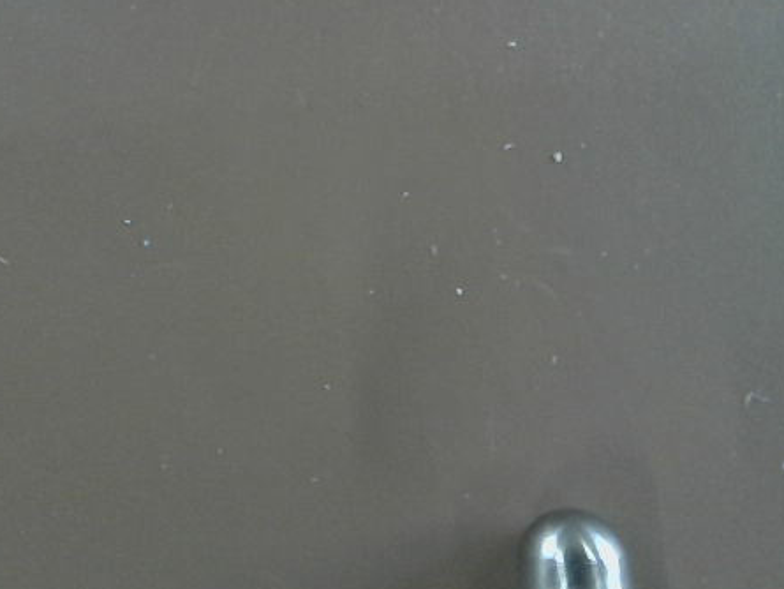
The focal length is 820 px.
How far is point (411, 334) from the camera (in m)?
0.199
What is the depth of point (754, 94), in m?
0.210
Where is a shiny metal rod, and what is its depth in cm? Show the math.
Pixel: (571, 558)
Edge pixels: (520, 562), (626, 562)
Size in the image = 626 - 520 = 106 px
Actual size ≈ 2.3 cm
Distance from the camera = focal length * actual size / size in the image = 820 * 2.3 / 106 = 17.8 cm
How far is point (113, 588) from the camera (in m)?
0.188
